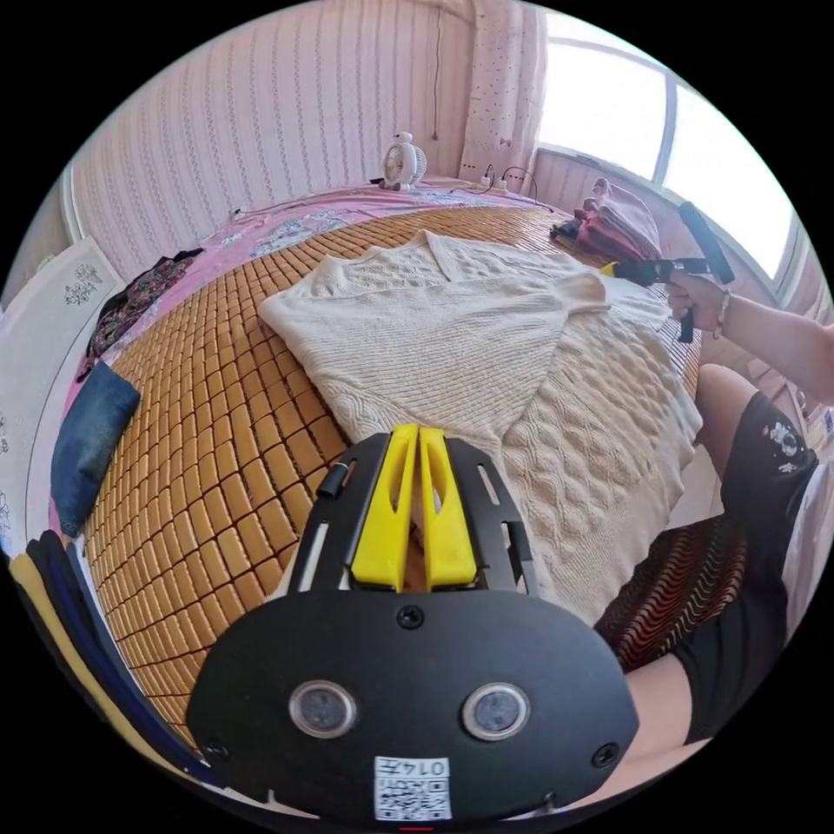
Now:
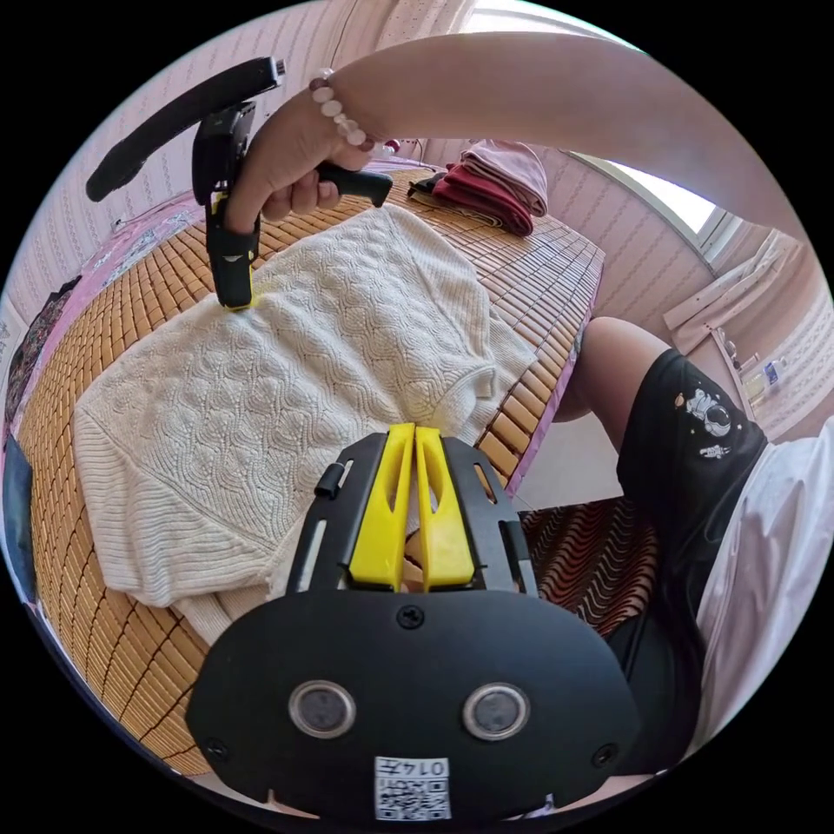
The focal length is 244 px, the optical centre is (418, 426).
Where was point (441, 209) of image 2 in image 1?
[582, 254]
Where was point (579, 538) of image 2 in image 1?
[683, 552]
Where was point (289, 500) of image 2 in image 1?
[580, 456]
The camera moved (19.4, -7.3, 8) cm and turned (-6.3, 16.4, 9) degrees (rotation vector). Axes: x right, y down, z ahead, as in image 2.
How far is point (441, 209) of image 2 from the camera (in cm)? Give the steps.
In image 1: (582, 254)
Lens distortion: too large to triangulate
Estimated depth ≈ 50.1 cm
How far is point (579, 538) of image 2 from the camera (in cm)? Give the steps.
In image 1: (683, 552)
Lens distortion: too large to triangulate
Estimated depth ≈ 39.1 cm
